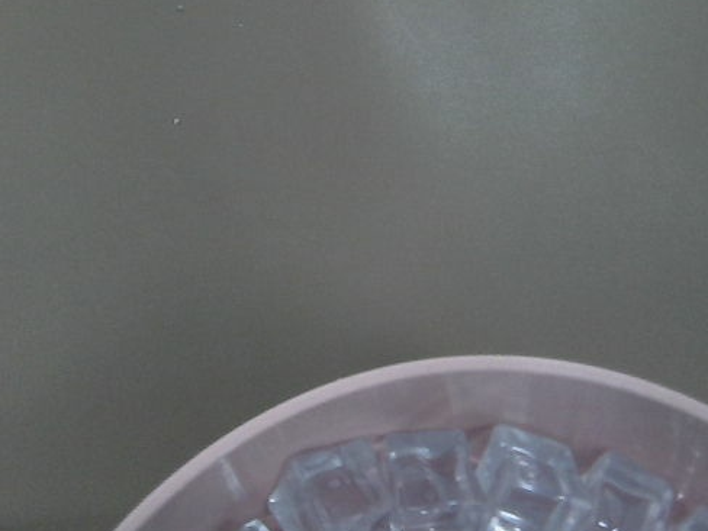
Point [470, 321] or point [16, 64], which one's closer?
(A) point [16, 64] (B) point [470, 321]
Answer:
(B)
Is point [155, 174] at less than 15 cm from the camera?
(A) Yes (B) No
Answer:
(B)
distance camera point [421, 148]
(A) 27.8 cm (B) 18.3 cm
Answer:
(A)
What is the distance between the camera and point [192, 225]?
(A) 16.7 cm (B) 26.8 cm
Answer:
(B)
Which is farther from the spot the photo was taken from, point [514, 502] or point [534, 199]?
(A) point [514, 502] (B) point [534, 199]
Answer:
(B)
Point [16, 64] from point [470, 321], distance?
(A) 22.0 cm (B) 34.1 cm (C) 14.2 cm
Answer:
(A)
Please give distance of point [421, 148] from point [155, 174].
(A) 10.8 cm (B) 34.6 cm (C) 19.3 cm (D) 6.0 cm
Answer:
(A)
